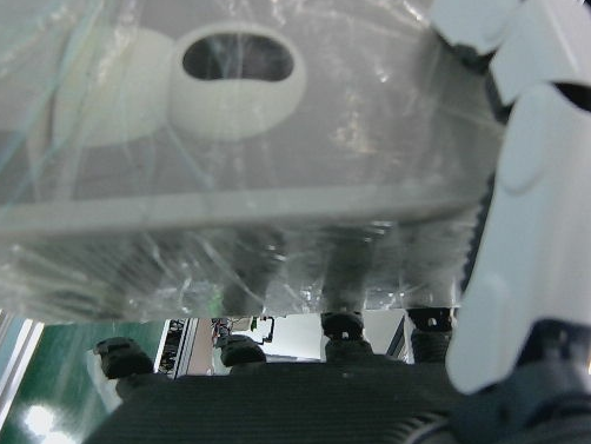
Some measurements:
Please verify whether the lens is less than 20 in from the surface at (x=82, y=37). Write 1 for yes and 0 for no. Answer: 1
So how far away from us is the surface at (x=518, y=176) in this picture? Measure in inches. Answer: approximately 4.2 in
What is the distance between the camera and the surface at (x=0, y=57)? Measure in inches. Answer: approximately 7.4 in
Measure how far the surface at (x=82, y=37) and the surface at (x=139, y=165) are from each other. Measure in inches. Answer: approximately 2.3 in
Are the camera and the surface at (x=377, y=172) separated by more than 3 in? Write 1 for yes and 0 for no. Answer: 1
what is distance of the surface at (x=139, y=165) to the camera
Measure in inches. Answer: approximately 6.5 in
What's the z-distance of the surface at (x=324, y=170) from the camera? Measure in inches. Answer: approximately 6.2 in
